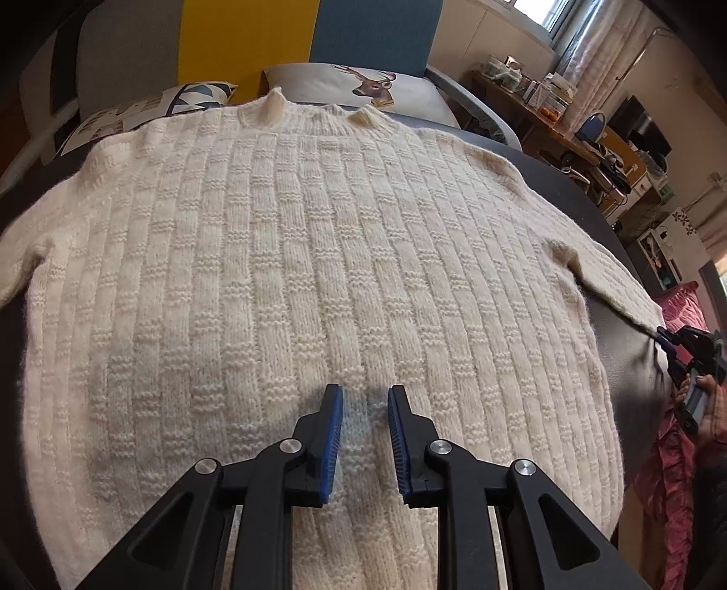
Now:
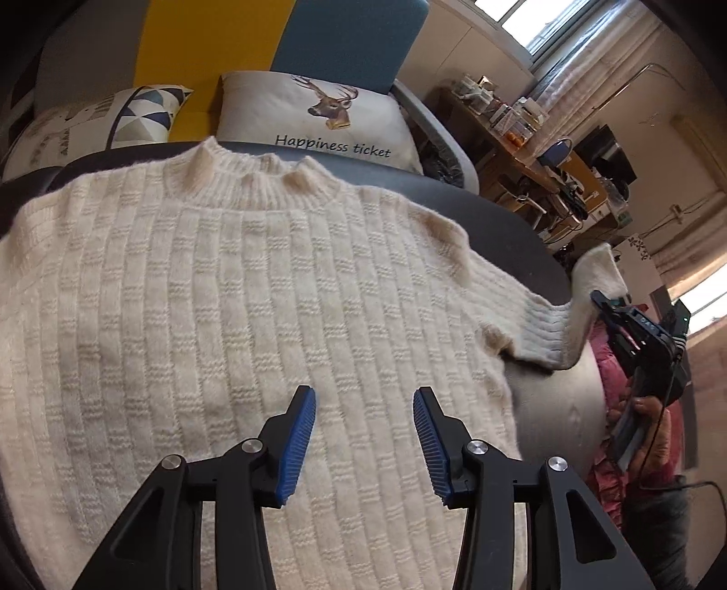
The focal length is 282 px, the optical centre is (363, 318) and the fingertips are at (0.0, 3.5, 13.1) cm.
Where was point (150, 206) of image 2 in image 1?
[229, 134]
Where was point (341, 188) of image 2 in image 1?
[400, 128]
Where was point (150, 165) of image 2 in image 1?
[224, 109]
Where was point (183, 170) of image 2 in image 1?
[256, 111]
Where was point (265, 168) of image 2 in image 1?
[330, 113]
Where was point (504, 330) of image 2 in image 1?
[568, 248]
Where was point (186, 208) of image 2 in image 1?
[264, 133]
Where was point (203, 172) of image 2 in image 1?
[276, 111]
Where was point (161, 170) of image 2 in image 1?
[235, 112]
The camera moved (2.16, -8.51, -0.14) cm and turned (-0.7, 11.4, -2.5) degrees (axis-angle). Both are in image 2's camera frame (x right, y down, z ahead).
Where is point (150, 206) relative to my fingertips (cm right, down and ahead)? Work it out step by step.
In image 1: (229, 134)
Lens distortion: too large to triangulate
Estimated depth ≈ 16.5 cm
Right of the camera ≈ -17.2 cm
Down from the camera ≈ -9.0 cm
From the fingertips = (right, down, depth) − fingertips = (-17.2, -9.0, 16.5) − (0.0, 3.5, 13.1) = (-17.2, -12.5, 3.4) cm
Between the fingers? no
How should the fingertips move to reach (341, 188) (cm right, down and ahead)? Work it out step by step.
In image 1: (400, 128)
Lens distortion: too large to triangulate
Estimated depth ≈ 26.5 cm
Right of the camera ≈ -2.3 cm
Down from the camera ≈ -13.3 cm
From the fingertips = (right, down, depth) − fingertips = (-2.3, -13.3, 26.5) − (0.0, 3.5, 13.1) = (-2.3, -16.8, 13.4) cm
Between the fingers? no
